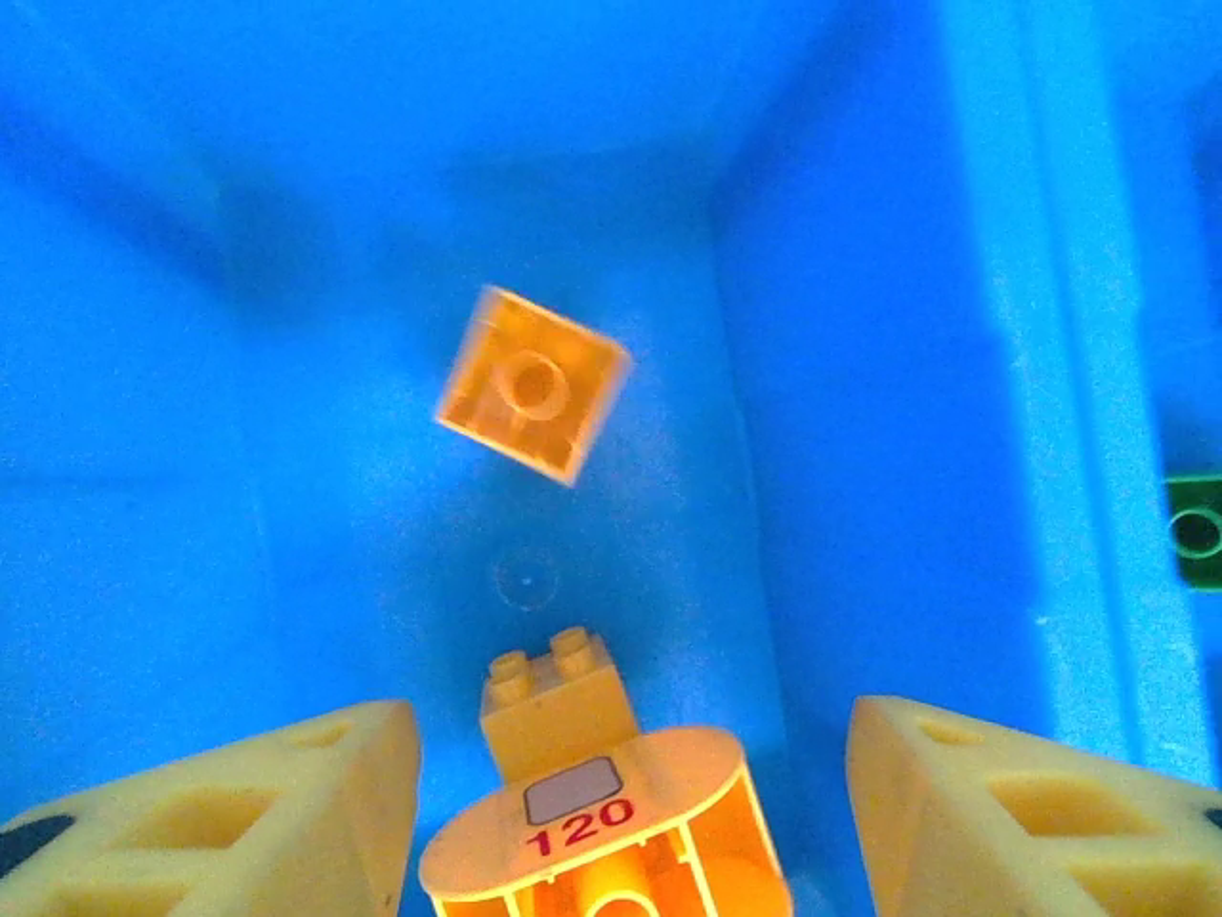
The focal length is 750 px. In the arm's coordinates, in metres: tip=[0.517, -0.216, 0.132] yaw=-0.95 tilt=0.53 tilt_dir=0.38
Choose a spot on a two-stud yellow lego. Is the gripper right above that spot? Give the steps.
Two-stud yellow lego: at (554, 698)
Going straight down, the gripper lands at: (580, 631)
Offset right in the picture ≈ -0.007 m
Offset up in the picture ≈ -0.013 m
Picture right, in the arm's axes = (cos(yaw), sin(yaw)) = (cos(-0.95), sin(-0.95)) = (0.582, -0.813)
Picture up, in the arm's axes = (-sin(yaw), cos(yaw)) = (0.813, 0.582)
Move = offset right * picture right + offset up * picture up = -0.007 * (0.582, -0.813) + (-0.013) * (0.813, 0.582) = (-0.015, -0.002) m
New position = tip + move = (0.517, -0.216) + (-0.015, -0.002) = (0.502, -0.218) m
Length of the move = sqrt((-0.015)^2 + (-0.002)^2) = 0.015 m
Lined up (within 0.02 m)? 0.015 < 0.02, so yes
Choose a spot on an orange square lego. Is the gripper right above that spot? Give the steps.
Orange square lego: at (529, 383)
Going straight down, the gripper lands at: (580, 631)
Offset right in the picture ≈ -0.012 m
Offset up in the picture ≈ 0.057 m
Picture right, in the arm's axes = (cos(yaw), sin(yaw)) = (cos(-0.95), sin(-0.95)) = (0.582, -0.813)
Picture up, in the arm's axes = (-sin(yaw), cos(yaw)) = (0.813, 0.582)
Move = offset right * picture right + offset up * picture up = -0.012 * (0.582, -0.813) + 0.057 * (0.813, 0.582) = (0.039, 0.043) m
New position = tip + move = (0.517, -0.216) + (0.039, 0.043) = (0.556, -0.173) m
Length of the move = sqrt(0.039^2 + 0.043^2) = 0.058 m
Lined up (within 0.02 m)? 0.058 >= 0.02, so no
